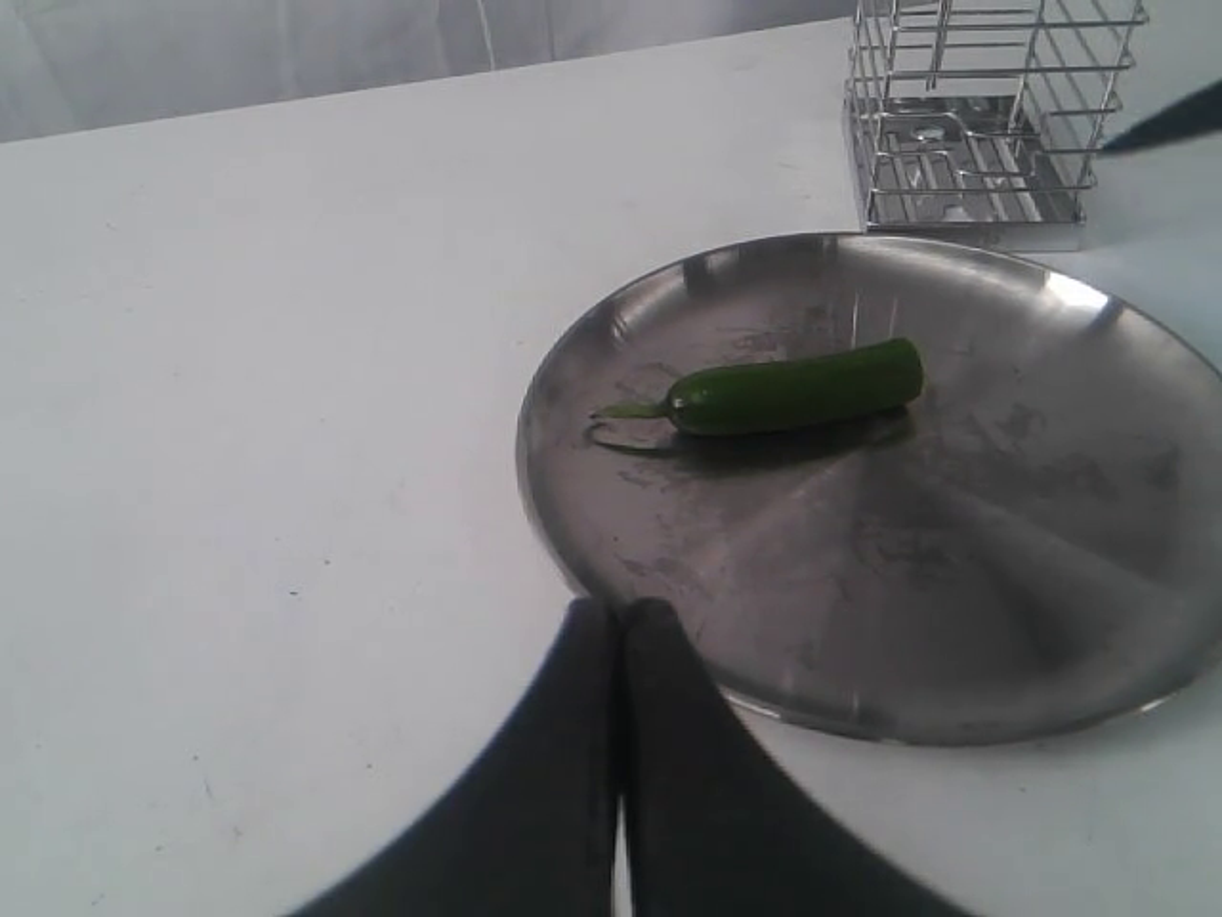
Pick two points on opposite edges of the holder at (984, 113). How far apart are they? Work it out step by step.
Physical size ~ 15.4 cm
Edge pixels: (846, 113), (1114, 113)
Apparent size = 1114 - 846 = 268 px
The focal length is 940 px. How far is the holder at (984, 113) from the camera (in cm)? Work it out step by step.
Distance = focal length * physical size / apparent size = 940 * 15.4 / 268 = 54.0 cm
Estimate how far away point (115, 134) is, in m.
0.647
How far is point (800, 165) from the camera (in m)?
0.542
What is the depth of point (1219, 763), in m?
0.248
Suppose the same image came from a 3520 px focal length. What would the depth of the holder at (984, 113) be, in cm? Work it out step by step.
Distance = focal length * physical size / apparent size = 3520 * 15.4 / 268 = 202.3 cm
